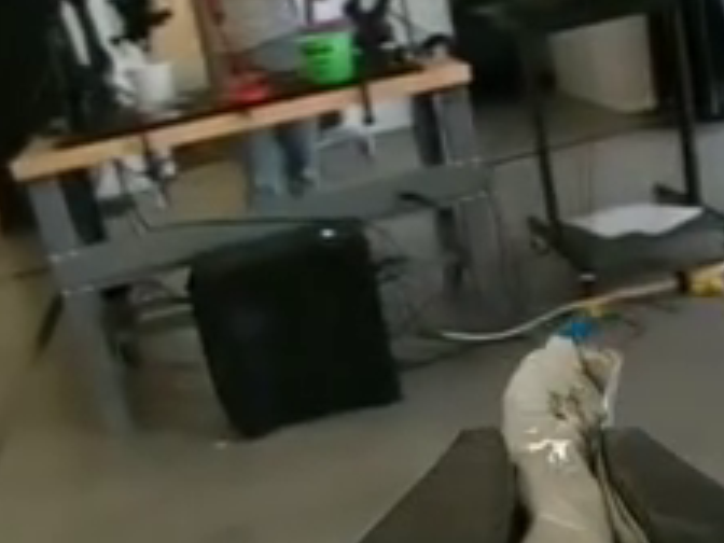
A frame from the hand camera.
Between the spot at (467, 279) and the spot at (344, 373), the one that comes first in depth is the spot at (344, 373).
Between the spot at (253, 483) and the spot at (709, 260), the greater distance from the camera belongs to the spot at (709, 260).
The spot at (63, 134) is at a depth of 287 centimeters.
The depth of the spot at (599, 311) is 314 centimeters.
